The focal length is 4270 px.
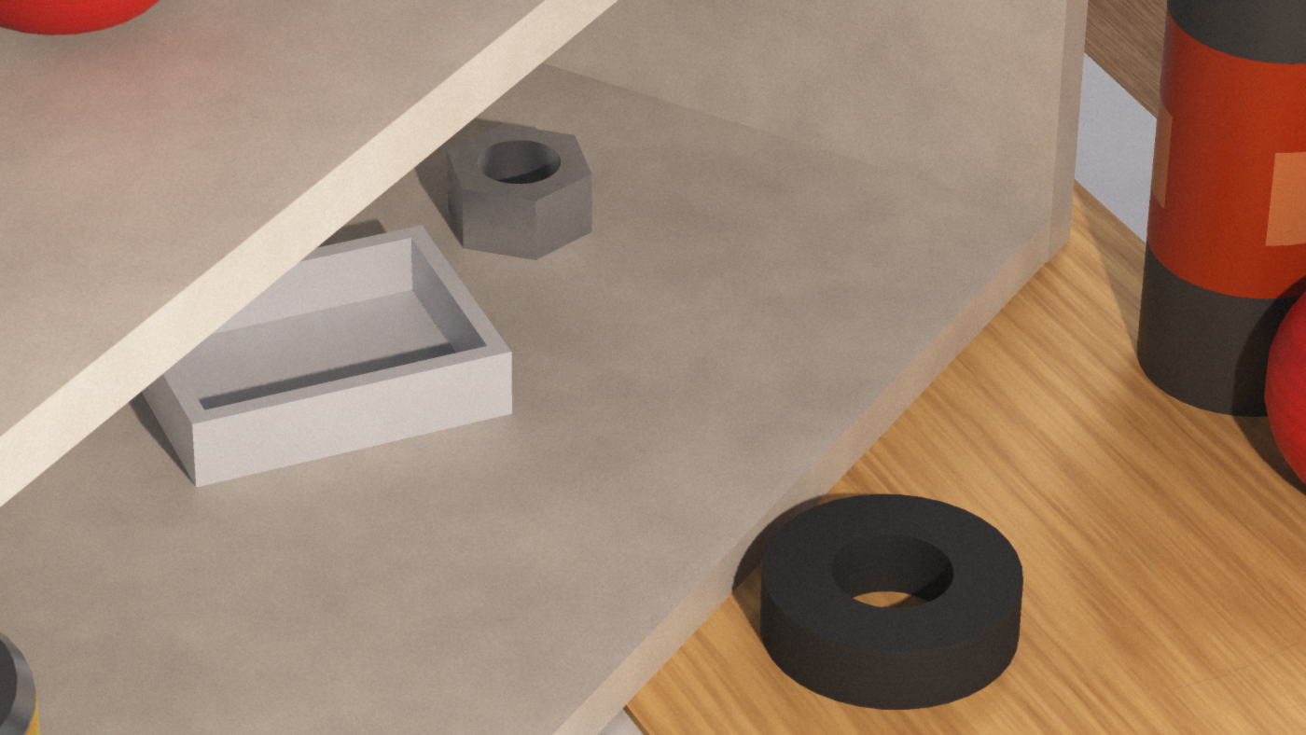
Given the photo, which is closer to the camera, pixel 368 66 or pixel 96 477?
pixel 368 66

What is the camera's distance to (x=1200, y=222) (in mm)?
1176

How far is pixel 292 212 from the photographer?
87.3cm

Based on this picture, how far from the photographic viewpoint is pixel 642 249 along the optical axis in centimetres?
124.6

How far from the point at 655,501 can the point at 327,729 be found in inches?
5.00

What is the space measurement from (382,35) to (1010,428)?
12.86 inches

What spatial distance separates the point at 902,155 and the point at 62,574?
1.002 feet

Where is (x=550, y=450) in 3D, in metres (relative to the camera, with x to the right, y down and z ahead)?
(-0.028, 0.023, 1.162)

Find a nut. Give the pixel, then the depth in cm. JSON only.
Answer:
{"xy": [519, 191], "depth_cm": 123.3}

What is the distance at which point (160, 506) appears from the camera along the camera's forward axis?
3.737 feet

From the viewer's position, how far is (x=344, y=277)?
47.63 inches

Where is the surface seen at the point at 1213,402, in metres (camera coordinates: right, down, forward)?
(0.158, 0.010, 1.205)

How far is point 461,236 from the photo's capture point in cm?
124.6

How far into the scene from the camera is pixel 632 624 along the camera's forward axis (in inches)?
43.25

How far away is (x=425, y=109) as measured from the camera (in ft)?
2.983

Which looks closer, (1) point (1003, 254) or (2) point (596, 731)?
(2) point (596, 731)

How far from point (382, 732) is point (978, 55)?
1.002 feet
